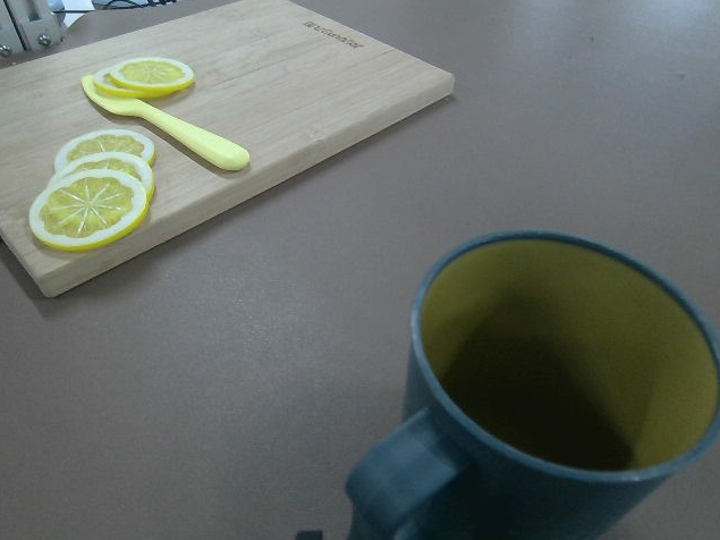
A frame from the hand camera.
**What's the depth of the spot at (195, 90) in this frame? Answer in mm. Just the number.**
388

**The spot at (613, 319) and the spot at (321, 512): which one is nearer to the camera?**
spot at (613, 319)

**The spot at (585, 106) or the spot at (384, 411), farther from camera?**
spot at (585, 106)

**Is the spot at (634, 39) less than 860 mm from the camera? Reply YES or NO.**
YES

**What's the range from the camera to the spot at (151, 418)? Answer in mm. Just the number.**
224

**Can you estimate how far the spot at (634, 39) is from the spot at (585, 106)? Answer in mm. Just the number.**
168

